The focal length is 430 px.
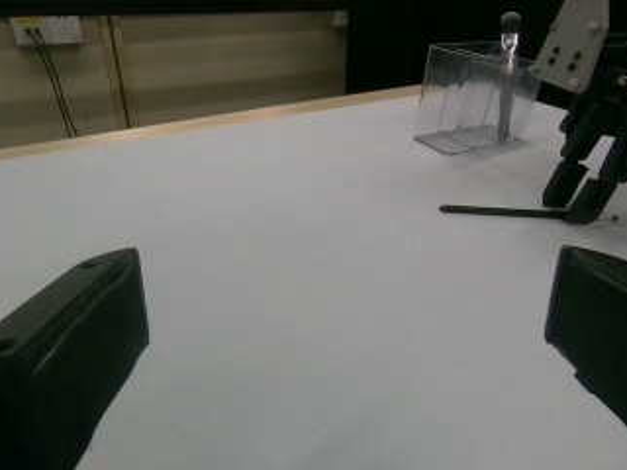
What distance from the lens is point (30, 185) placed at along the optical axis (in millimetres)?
346

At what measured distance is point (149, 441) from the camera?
0.570 ft

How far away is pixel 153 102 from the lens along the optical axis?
148.1cm

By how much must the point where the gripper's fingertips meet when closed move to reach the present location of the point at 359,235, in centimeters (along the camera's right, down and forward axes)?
(2.6, -0.6, 20.1)

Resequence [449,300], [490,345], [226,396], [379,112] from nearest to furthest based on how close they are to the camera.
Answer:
[226,396]
[490,345]
[449,300]
[379,112]

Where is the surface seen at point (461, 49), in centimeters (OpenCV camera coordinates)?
(15.7, -19.7, 45.4)

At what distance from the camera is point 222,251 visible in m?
0.29

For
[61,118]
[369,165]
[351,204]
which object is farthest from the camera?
[61,118]

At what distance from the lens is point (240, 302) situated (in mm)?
247

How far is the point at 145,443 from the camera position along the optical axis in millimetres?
173

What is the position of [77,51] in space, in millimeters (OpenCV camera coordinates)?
(-718, -558, 1262)

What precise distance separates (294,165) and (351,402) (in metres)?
0.26

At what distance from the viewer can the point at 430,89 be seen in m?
0.45

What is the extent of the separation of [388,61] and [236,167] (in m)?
1.12

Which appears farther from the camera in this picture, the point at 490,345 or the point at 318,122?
the point at 318,122

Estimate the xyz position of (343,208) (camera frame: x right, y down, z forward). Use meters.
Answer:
(0.025, -0.022, 0.347)

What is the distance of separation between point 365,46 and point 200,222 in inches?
49.80

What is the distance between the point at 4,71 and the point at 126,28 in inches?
14.68

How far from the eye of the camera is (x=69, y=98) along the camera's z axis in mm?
1304

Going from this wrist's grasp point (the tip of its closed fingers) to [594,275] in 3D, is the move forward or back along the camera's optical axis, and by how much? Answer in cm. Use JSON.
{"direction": "back", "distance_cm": 3.3}

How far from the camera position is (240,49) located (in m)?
1.58

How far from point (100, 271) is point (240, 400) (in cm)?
13.7

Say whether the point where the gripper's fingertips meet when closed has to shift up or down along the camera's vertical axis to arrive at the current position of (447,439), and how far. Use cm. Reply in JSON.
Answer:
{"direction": "down", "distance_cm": 8.2}

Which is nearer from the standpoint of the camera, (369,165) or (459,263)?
(459,263)

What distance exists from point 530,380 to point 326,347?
103 millimetres

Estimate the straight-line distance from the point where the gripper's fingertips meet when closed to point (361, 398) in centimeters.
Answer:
11.2

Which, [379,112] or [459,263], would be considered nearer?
[459,263]
